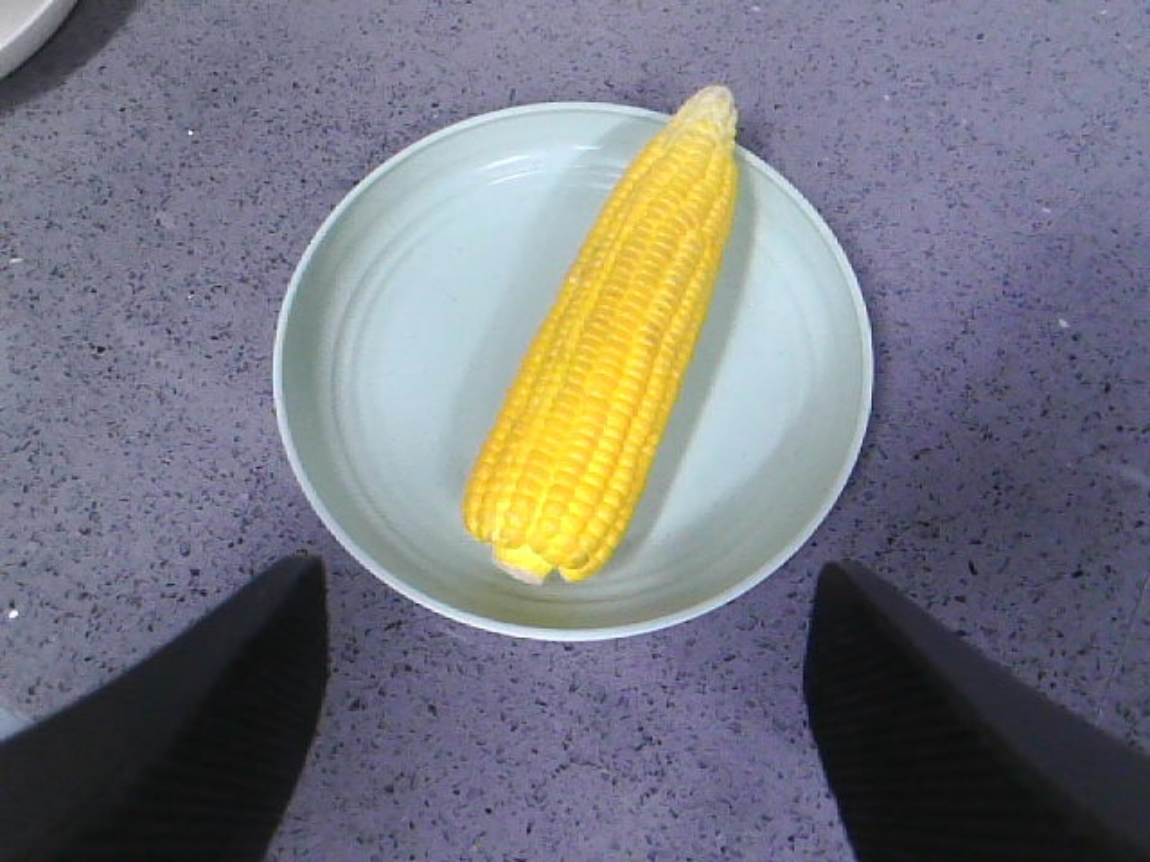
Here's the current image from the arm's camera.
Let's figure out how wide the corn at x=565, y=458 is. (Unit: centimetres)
4.5 cm wide.
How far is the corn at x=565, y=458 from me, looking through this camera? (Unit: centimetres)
25.4 cm from the camera.
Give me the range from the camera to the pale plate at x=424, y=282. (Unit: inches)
About 12.7 in from the camera.
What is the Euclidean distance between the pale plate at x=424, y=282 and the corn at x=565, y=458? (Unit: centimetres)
Estimated: 10.5 cm.
